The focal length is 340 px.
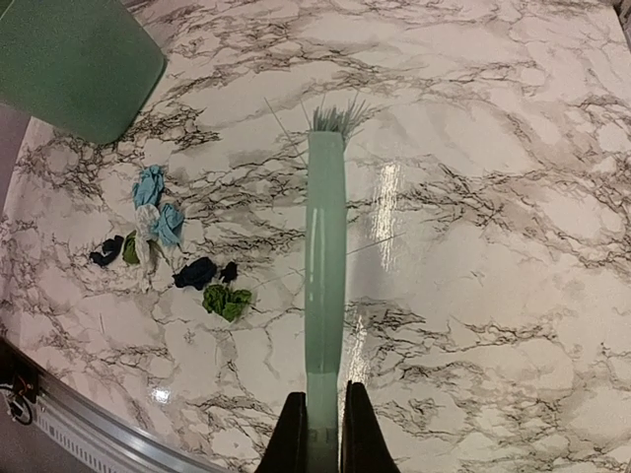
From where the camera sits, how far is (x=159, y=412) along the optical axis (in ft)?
1.149

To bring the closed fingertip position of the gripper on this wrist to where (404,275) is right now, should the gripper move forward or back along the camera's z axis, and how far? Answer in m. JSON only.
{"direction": "forward", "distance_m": 0.221}

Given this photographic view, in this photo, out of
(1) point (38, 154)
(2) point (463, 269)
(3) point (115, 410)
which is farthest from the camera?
(1) point (38, 154)

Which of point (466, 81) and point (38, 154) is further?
point (38, 154)

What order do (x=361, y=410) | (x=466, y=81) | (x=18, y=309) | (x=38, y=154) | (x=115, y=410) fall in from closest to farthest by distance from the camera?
(x=361, y=410), (x=466, y=81), (x=115, y=410), (x=18, y=309), (x=38, y=154)

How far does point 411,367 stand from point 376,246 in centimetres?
12.2

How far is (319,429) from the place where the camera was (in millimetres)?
76

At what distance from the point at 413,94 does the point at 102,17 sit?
38.5cm

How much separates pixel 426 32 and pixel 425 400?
0.419m

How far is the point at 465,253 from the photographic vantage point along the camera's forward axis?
0.994 ft

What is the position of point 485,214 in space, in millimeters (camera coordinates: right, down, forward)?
(176, -19, 304)

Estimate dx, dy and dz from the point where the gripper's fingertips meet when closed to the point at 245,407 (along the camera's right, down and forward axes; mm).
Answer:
(-67, 133, 233)

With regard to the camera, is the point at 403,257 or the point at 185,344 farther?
the point at 185,344

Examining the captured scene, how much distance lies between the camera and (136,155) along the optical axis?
0.428m

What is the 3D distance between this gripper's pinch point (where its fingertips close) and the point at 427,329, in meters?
0.237

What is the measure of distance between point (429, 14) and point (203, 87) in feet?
1.044

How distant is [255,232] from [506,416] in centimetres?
32.4

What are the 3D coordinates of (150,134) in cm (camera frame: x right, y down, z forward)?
(-22.0, -13.9, 42.9)

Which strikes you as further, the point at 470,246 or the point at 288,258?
the point at 288,258

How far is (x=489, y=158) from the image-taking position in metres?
0.312

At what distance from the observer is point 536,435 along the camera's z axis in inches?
9.73

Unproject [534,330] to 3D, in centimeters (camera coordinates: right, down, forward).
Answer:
(22.1, 9.4, 27.1)

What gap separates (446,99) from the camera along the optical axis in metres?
0.335

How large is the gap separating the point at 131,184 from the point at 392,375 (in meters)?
0.399

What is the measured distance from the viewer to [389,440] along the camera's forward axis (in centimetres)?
28.5

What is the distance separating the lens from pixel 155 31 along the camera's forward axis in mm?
482

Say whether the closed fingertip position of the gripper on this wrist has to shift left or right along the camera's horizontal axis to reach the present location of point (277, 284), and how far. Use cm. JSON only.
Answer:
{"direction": "left", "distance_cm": 3.1}
